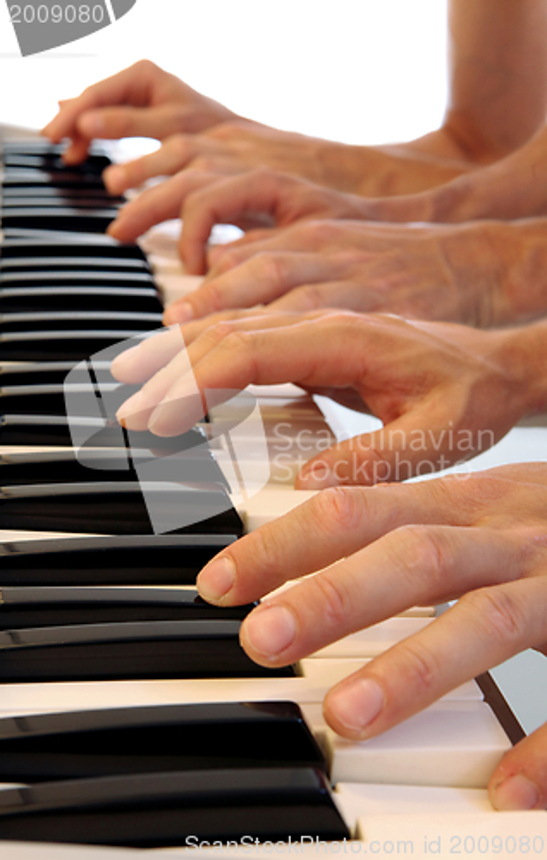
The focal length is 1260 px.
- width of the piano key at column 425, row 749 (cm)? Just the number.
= 1.9
